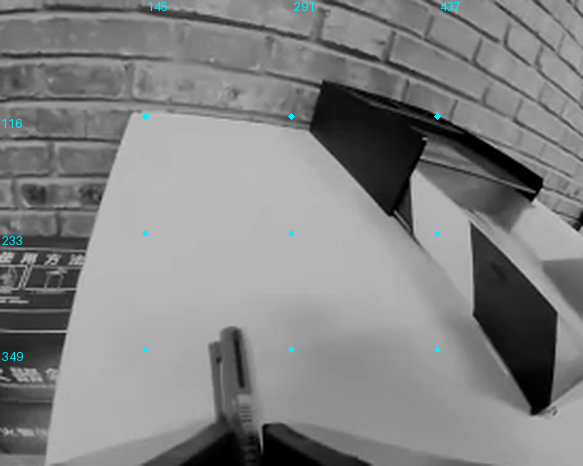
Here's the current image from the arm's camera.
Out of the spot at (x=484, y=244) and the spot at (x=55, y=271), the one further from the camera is the spot at (x=55, y=271).
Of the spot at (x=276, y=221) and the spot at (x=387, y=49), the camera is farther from the spot at (x=387, y=49).
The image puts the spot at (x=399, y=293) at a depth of twenty-one centimetres.
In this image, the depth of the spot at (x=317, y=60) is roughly forty-five centimetres.
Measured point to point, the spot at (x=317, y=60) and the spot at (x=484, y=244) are thirty-seven centimetres apart.
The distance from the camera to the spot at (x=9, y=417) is forty-one centimetres.
